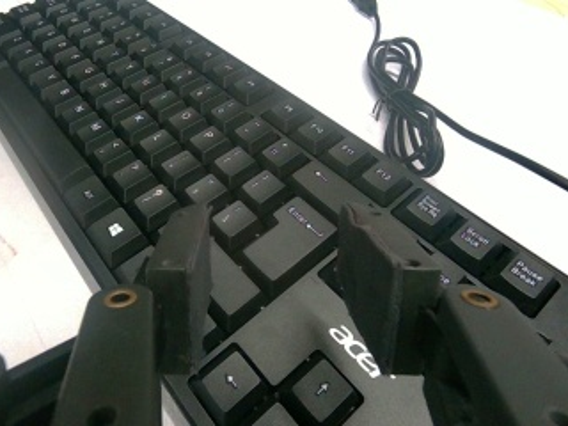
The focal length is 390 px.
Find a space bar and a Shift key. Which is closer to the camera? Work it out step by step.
Space bar: at (63, 164), depth ≈ 17.5 cm
Shift key: at (297, 244), depth ≈ 14.1 cm
Comparison: 14.1 < 17.5
Answer: Shift key
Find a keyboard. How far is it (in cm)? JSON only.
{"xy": [148, 126], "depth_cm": 18.5}
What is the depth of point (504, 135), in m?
0.210
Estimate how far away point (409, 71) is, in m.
0.230
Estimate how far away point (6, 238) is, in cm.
17.4
